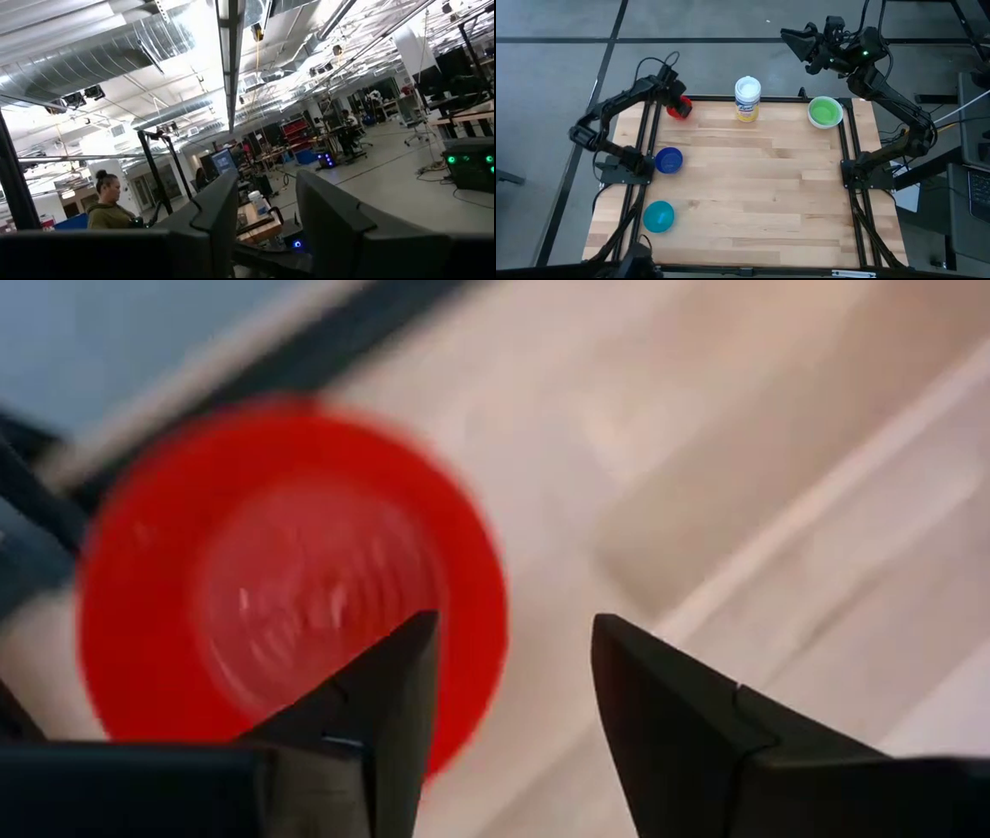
**What's the remaining forward stroke to the red bowl at pixel (289, 592), in cm? Leave out the unit.**
7.9

**Does the red bowl at pixel (289, 592) lie left or right of the jaws?**
left

